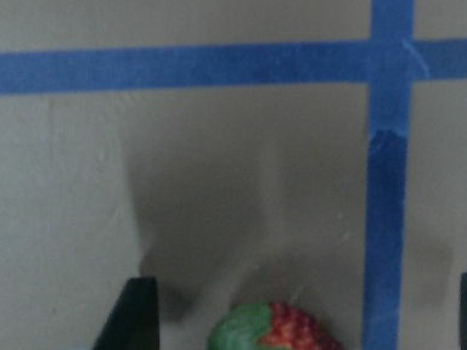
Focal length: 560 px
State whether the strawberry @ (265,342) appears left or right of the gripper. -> left
